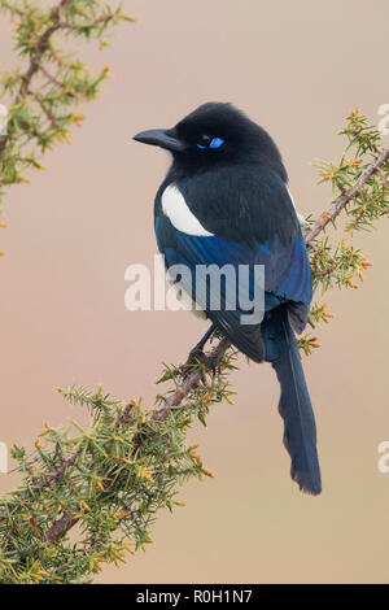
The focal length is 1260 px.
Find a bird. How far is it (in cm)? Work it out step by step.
Location: (247, 234)
Edges: (196, 109), (320, 491)
Size in the image = sqrt((320 - 196)**2 + (491 - 109)**2) = 402 px
Physical size ~ 36.0 cm
Depth = focal length * physical size / size in the image = 1260 * 36.0 / 402 = 112.8 cm
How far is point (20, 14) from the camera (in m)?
0.655
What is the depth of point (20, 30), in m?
0.656
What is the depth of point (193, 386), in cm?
88.8
